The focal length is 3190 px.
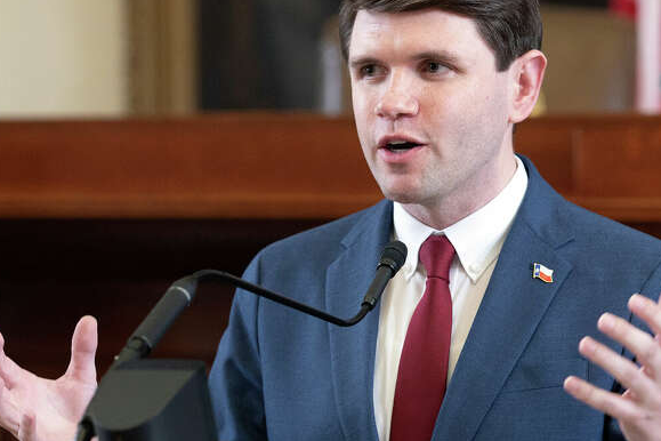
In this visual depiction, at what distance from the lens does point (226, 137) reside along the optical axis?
6.76 metres

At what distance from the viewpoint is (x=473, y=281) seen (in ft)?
13.9

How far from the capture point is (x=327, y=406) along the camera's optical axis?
4145 mm

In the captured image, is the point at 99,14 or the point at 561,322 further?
the point at 99,14

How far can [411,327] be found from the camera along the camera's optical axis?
4.14 meters

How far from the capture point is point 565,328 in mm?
4087

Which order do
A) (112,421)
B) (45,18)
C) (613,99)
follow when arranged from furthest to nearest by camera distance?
1. (45,18)
2. (613,99)
3. (112,421)

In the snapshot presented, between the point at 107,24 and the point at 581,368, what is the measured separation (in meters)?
12.0

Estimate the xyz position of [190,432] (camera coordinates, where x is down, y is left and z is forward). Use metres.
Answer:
(0.21, 0.14, 3.11)

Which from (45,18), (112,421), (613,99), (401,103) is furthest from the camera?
(45,18)

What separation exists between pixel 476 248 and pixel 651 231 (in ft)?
6.87

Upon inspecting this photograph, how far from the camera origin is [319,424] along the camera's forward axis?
4.14m

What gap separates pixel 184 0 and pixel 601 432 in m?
11.8

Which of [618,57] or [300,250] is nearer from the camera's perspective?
[300,250]

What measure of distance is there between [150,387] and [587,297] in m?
1.16

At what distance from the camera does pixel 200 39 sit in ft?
51.4

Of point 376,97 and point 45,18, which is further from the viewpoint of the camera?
point 45,18

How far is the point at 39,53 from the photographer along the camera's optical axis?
15.6m

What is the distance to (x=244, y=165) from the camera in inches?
265

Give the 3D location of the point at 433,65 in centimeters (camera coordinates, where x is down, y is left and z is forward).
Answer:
(-19, -13, 398)

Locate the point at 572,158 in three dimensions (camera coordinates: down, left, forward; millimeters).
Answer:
(-125, -486, 6390)

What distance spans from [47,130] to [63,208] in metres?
0.22

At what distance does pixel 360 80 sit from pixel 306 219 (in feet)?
8.23
